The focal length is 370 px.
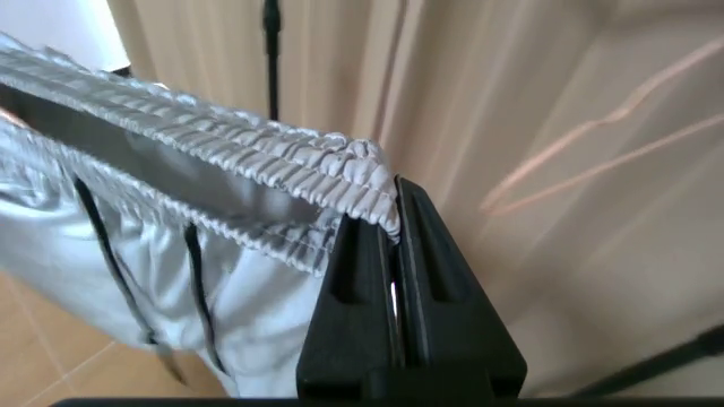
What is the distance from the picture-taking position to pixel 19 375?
0.921 m

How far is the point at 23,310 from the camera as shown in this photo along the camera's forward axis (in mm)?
1016

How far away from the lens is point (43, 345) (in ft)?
3.178
